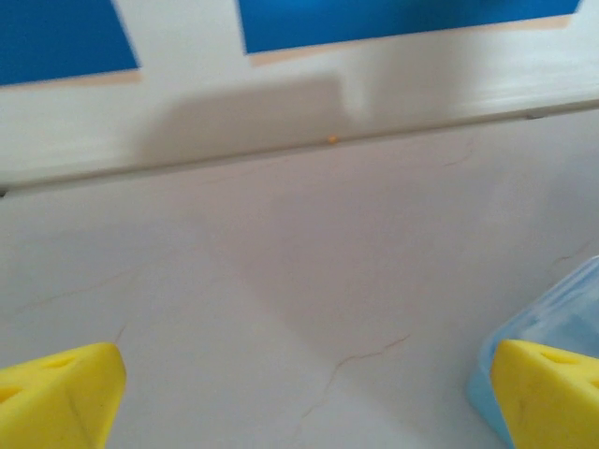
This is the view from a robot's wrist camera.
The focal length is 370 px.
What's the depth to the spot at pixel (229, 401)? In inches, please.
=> Somewhere near 11.9 inches.
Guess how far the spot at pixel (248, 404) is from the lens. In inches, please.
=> Roughly 11.8 inches from the viewpoint.
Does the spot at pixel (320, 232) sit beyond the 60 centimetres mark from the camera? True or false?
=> false
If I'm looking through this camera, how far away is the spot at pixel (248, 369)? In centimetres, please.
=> The camera is 31.9 centimetres from the spot at pixel (248, 369).
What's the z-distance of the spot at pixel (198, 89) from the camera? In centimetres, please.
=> Depth: 45.8 centimetres.
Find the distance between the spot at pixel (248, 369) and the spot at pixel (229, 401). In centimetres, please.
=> It comes to 2.9 centimetres.
